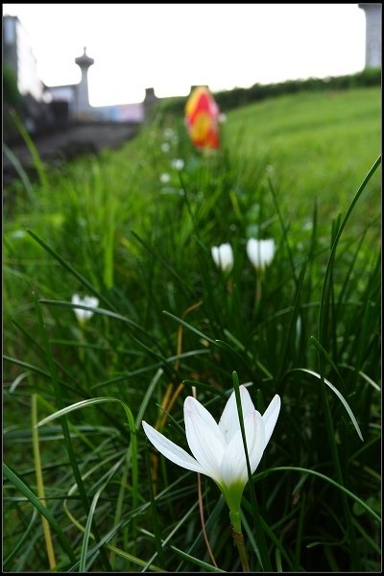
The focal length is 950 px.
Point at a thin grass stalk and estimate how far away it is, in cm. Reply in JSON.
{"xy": [64, 421], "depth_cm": 44.4}
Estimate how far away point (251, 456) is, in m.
0.42
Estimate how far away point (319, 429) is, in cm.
49.1
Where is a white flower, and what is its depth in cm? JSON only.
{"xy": [221, 443], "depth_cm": 42.5}
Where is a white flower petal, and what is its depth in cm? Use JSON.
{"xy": [204, 437], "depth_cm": 42.3}
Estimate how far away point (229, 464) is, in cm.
42.5
